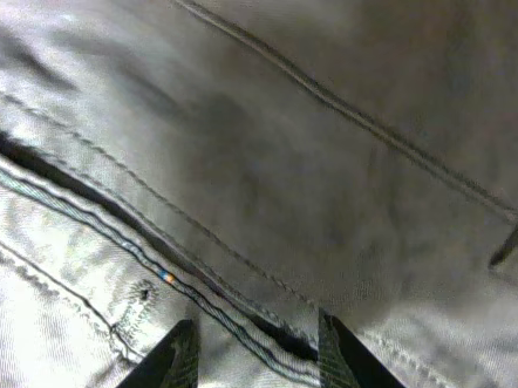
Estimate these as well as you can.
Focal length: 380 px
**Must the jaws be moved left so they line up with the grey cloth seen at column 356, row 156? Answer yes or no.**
no

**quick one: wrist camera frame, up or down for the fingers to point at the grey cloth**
up

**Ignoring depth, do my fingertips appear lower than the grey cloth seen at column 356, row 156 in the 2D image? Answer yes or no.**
yes

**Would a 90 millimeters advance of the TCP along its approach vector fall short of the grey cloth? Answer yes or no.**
no

